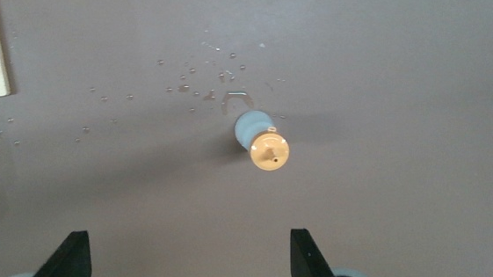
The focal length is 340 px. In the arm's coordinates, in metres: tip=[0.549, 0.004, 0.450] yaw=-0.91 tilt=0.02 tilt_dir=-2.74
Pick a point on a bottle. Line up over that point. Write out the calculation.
Bottle: at (263, 141)
Where the gripper would land: (206, 108)
Offset right in the image ≈ 0.079 m
Offset up in the image ≈ -0.024 m
Image right, in the arm's axes = (cos(yaw), sin(yaw)) = (cos(-0.91), sin(-0.91)) = (0.614, -0.790)
Image up, in the arm's axes = (-sin(yaw), cos(yaw)) = (0.790, 0.614)
Move = offset right × image right + offset up × image up = 0.079 × (0.614, -0.790) + (-0.024) × (0.790, 0.614) = (0.030, -0.077) m
Goal = tip + move = (0.549, 0.004) + (0.030, -0.077) = (0.579, -0.073) m
Length of the move = √(0.030² + (-0.077)²) = 0.083 m
Lined up before the move (within 0.02 m)? 0.083 ≥ 0.02, so no
